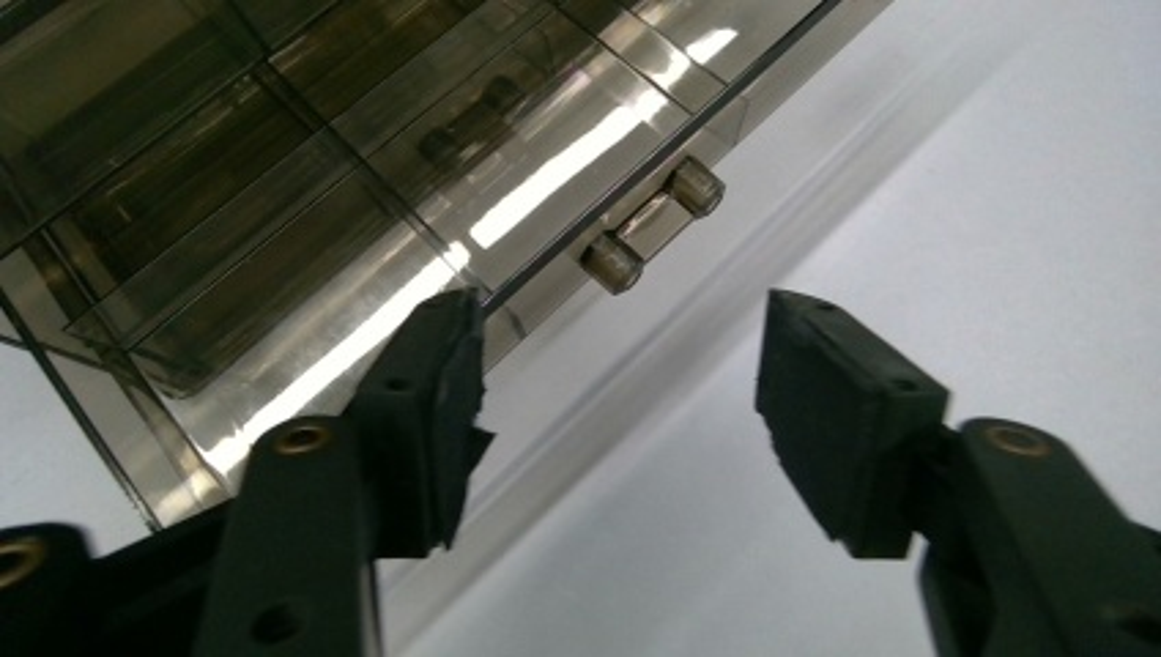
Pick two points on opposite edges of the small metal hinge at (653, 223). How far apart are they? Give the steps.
Physical span ~ 3.4 cm
Endpoints: (596, 277), (710, 171)
Span in the image = sqrt((710 - 596)**2 + (277 - 171)**2) = 156 px
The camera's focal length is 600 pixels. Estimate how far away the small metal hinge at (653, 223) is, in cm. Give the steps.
Depth = focal length * physical span / span in the image = 600 * 3.4 / 156 = 13.1 cm
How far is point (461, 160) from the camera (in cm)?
18.9
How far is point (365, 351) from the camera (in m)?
0.178
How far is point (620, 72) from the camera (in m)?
0.204
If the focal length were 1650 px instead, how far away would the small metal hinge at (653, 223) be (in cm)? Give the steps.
Depth = focal length * physical span / span in the image = 1650 * 3.4 / 156 = 36.0 cm
